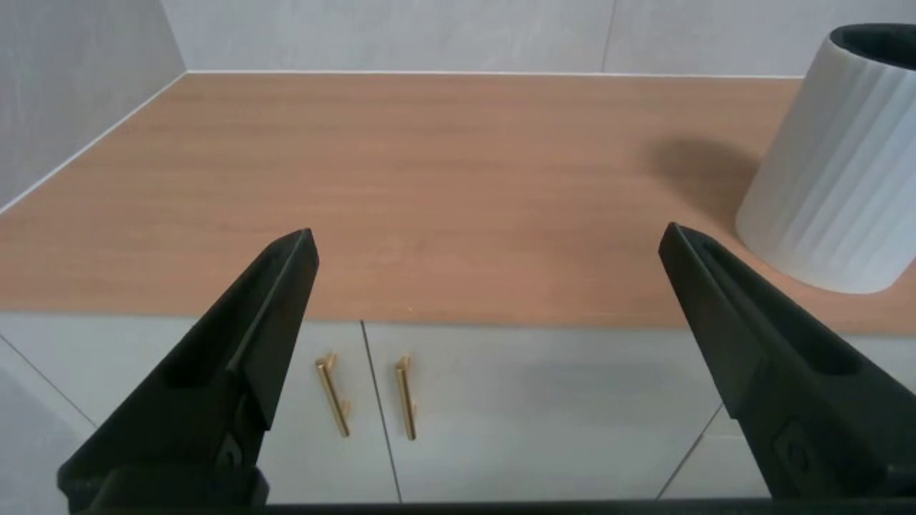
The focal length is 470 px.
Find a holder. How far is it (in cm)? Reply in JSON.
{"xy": [845, 158], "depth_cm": 38.8}
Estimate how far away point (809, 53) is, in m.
0.854
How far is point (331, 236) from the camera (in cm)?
50.2
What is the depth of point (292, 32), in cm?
84.8
